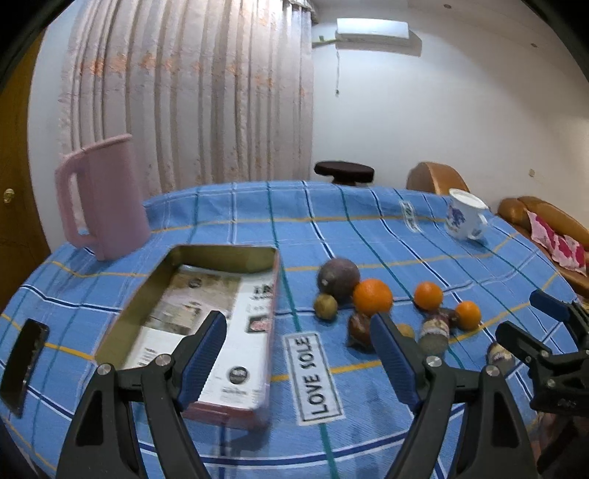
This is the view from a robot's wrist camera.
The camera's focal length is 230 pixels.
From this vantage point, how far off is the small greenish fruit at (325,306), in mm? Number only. 229
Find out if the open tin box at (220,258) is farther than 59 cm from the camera No
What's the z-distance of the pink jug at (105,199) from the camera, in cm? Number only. 27.2
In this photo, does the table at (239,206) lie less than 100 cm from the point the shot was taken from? Yes
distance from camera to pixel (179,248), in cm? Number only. 27.6
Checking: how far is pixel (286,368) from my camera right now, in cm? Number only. 18.4
